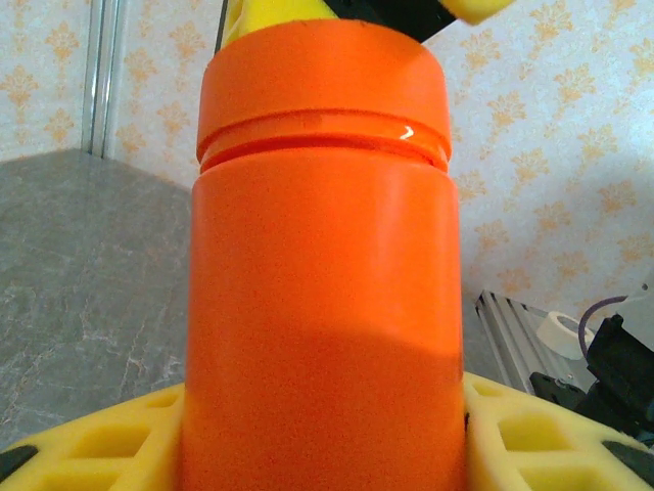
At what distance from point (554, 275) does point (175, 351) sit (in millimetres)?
615

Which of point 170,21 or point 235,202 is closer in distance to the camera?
point 235,202

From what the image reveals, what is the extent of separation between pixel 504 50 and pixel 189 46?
0.472 meters

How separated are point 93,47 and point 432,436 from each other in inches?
29.83

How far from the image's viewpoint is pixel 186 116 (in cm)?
66.8

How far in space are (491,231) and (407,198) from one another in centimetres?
65.9

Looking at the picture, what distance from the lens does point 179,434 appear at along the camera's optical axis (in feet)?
0.219

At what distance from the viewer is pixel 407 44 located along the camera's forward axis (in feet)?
0.212

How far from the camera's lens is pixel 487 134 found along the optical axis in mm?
609

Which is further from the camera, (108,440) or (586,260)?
(586,260)

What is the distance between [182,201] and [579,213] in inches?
24.63

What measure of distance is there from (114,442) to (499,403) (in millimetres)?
67

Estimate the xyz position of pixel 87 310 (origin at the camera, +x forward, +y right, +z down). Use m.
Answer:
(0.357, -0.210, 0.057)

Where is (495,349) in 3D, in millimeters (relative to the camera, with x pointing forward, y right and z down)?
(559, 242, 144)

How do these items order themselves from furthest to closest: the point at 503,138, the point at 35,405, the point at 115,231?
the point at 503,138 → the point at 115,231 → the point at 35,405

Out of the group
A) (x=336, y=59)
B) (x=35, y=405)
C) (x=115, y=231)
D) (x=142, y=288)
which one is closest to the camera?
(x=336, y=59)

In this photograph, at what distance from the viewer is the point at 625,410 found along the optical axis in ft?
1.178

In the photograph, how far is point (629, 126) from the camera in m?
0.576

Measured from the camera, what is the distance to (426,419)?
0.060 meters

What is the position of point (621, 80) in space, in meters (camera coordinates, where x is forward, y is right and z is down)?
(0.558, 0.420, -0.232)

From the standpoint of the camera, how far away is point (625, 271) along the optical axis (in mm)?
653

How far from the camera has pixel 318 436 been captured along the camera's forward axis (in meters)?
0.055

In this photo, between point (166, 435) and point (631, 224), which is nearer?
point (166, 435)
